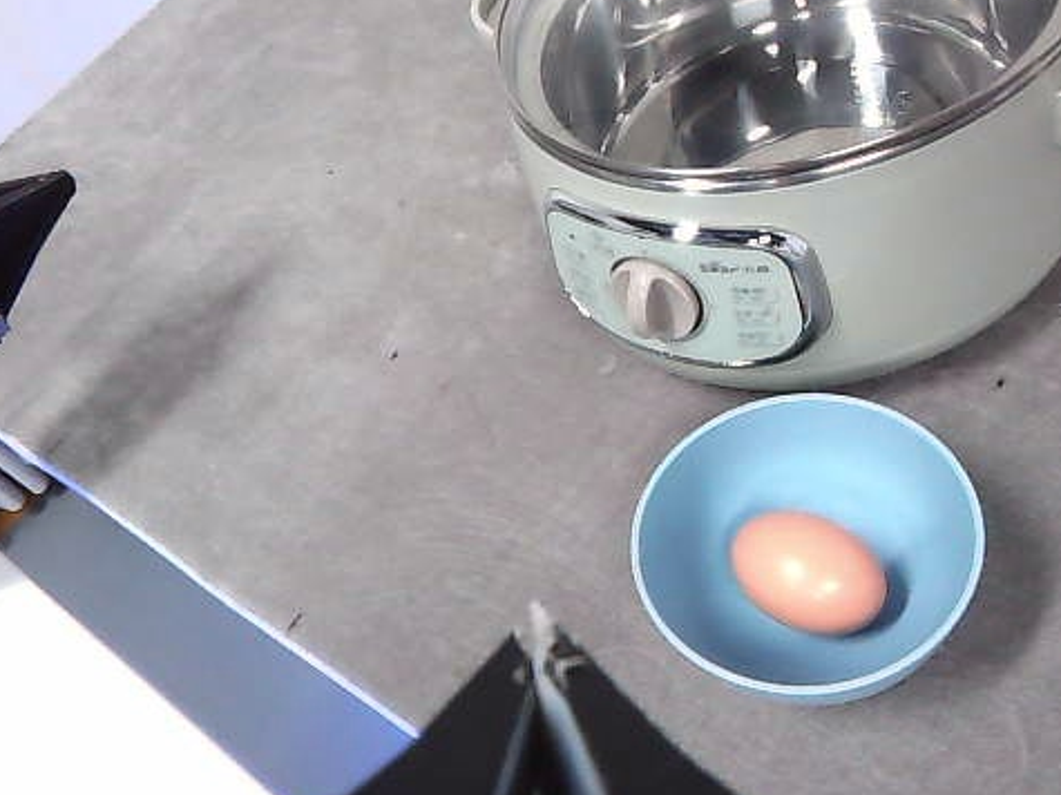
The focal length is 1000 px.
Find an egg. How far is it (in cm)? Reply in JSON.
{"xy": [798, 563], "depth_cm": 36.8}
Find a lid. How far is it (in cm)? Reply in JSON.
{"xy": [668, 63], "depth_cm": 50.1}
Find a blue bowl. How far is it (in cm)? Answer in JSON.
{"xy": [852, 463], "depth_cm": 39.6}
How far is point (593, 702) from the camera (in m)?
0.108
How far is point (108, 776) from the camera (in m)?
0.484
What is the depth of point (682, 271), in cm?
37.7
